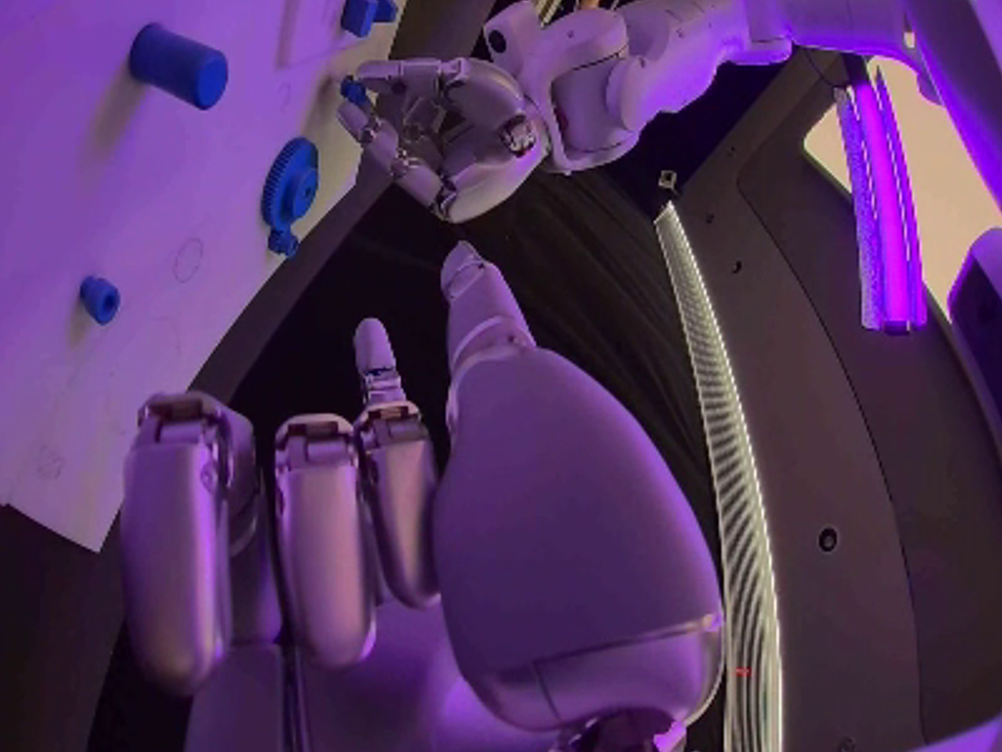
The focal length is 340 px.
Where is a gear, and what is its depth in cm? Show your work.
Location: (289, 189)
Edge pixels: (271, 246), (306, 139)
Apparent span = √((306 − 271)² + (246 − 139)²) = 113 px
Real span ≈ 7.4 cm
Distance = focal length × real span / apparent span = 340 × 7.4 / 113 = 22.3 cm
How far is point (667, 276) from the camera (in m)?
2.41
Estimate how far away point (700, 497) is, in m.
1.48
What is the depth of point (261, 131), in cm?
16.3
